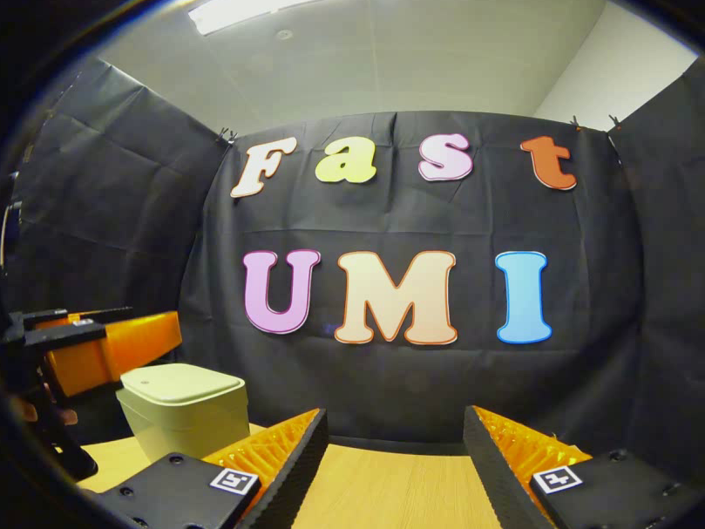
does point (545, 262) exceed 100 cm in distance from the camera
=> no
Check: the bin at (185, 410) nearer than 10 cm to camera?
=> no
the depth at point (383, 164)?
=> about 98.9 cm
